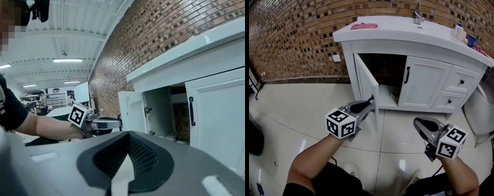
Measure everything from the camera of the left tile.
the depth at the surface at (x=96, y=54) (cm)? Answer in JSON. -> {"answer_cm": 306.2}
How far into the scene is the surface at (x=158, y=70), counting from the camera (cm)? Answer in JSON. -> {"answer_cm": 37.3}
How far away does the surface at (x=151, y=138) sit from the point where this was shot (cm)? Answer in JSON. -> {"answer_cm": 8.5}
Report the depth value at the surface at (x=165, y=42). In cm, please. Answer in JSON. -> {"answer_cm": 66.9}
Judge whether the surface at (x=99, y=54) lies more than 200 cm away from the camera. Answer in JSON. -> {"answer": true}
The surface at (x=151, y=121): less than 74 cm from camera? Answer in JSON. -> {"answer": true}
